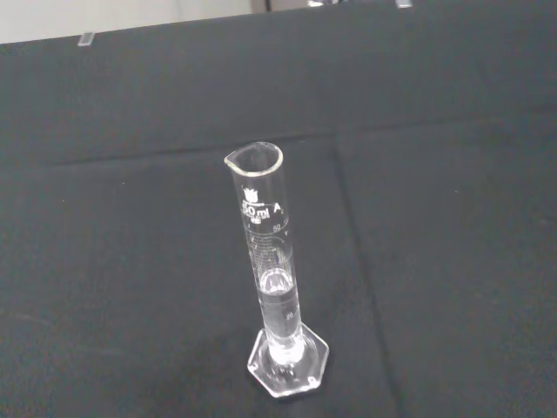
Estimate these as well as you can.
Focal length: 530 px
**Question:** What's the length of the vector from the cylinder at x=271, y=278 to the surface at x=148, y=65?
**Answer:** 539mm

**Question:** What's the length of the vector from the surface at x=76, y=294 to the surface at x=483, y=127?
**Answer:** 458mm

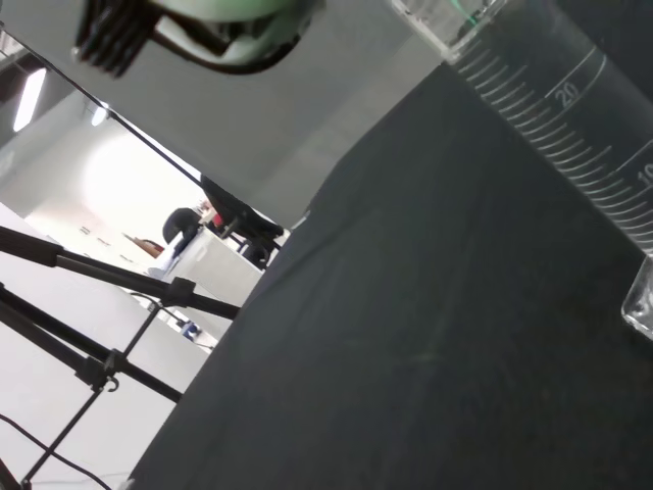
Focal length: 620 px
**Question:** What's the length of the vector from the surface at x=568, y=439 to the graduated cylinder at x=570, y=111?
**Answer:** 95mm

**Question:** What's the length of the vector from the surface at x=44, y=205 to the surface at x=149, y=99?
**Answer:** 6159mm

